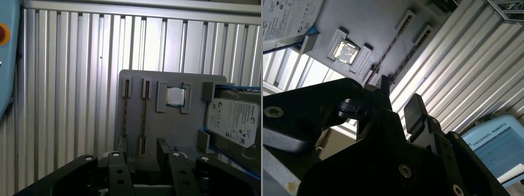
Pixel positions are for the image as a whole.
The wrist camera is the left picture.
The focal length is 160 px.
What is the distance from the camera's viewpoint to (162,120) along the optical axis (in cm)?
31.1

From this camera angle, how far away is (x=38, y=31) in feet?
0.986

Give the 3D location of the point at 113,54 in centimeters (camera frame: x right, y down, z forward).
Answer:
(-3.2, -8.7, 30.6)

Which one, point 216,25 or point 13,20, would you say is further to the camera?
point 216,25

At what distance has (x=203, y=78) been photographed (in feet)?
0.998

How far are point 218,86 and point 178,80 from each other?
0.228ft

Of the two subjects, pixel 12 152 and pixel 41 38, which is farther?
pixel 12 152

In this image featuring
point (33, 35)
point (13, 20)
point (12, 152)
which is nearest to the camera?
point (13, 20)

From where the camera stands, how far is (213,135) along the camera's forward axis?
0.280 metres

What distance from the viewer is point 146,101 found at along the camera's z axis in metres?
0.303

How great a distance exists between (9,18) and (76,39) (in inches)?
4.27

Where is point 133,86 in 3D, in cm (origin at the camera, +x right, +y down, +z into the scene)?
(0.5, -2.5, 30.2)

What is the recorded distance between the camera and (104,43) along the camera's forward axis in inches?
11.97

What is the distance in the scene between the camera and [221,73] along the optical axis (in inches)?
12.27

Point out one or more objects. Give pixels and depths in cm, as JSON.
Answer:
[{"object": "hard drive", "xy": [232, 120], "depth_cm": 23.4}, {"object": "processor chip", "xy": [176, 97], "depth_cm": 29.9}, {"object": "ram", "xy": [144, 116], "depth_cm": 30.6}, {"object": "grey tray", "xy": [175, 130], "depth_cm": 31.4}]

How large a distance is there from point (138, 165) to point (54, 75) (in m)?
0.243

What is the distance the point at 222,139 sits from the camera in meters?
0.254

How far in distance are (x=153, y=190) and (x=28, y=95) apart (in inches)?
12.50
